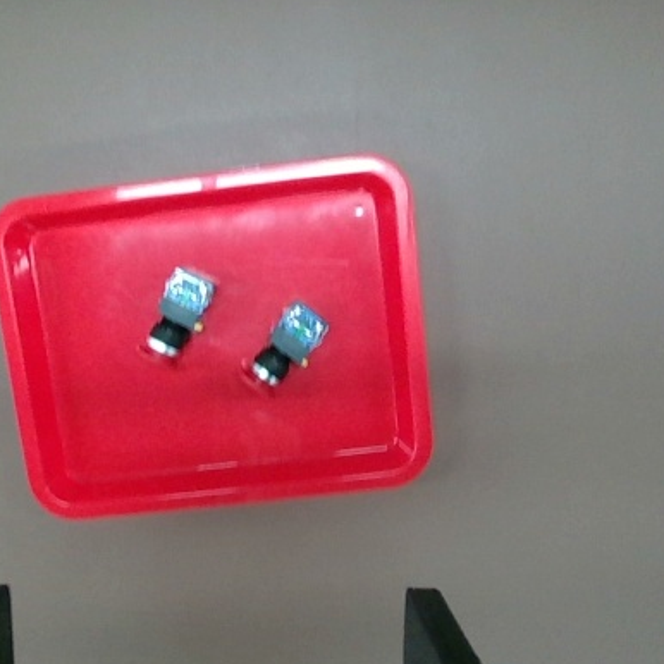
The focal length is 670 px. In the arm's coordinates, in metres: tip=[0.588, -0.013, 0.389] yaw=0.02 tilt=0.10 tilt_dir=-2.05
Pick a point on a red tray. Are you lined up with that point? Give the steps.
Red tray: at (214, 454)
Going straight down, the gripper lands at: (261, 347)
Error right in the image ≈ -0.042 m
Error up in the image ≈ -0.095 m
Image right, in the arm's axes = (cos(yaw), sin(yaw)) = (cos(0.02), sin(0.02)) = (1.000, 0.020)
Image up, in the arm's axes = (-sin(yaw), cos(yaw)) = (-0.020, 1.000)
Move = error right × image right + error up × image up = -0.042 × (1.000, 0.020) + (-0.095) × (-0.020, 1.000) = (-0.040, -0.096) m
Goal = tip + move = (0.588, -0.013) + (-0.040, -0.096) = (0.548, -0.109) m
Distance to move = √((-0.040)² + (-0.096)²) = 0.104 m
Lined up (within 0.02 m)? 0.104 ≥ 0.02, so no
